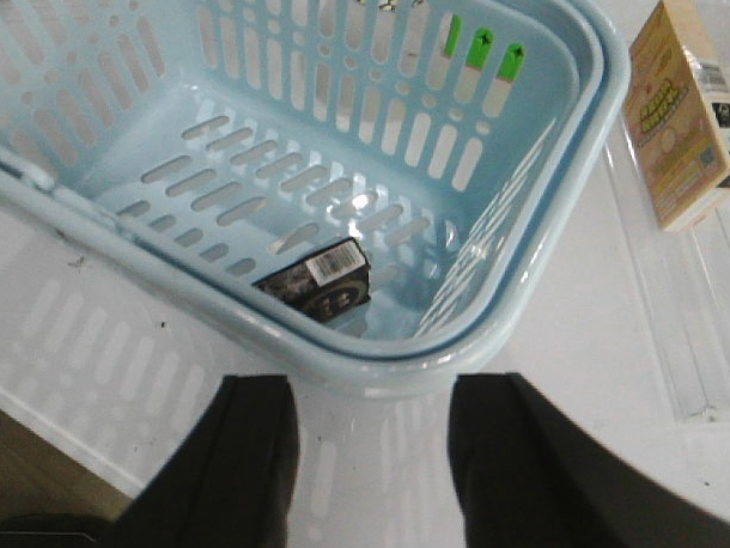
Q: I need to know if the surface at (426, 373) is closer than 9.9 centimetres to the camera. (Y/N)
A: N.
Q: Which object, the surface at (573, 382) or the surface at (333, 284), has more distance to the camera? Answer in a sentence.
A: Measured from the camera, the farther of the surface at (573, 382) and the surface at (333, 284) is the surface at (573, 382).
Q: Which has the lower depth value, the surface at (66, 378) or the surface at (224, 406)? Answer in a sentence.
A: Between the surface at (66, 378) and the surface at (224, 406), the lens is nearest to the surface at (224, 406).
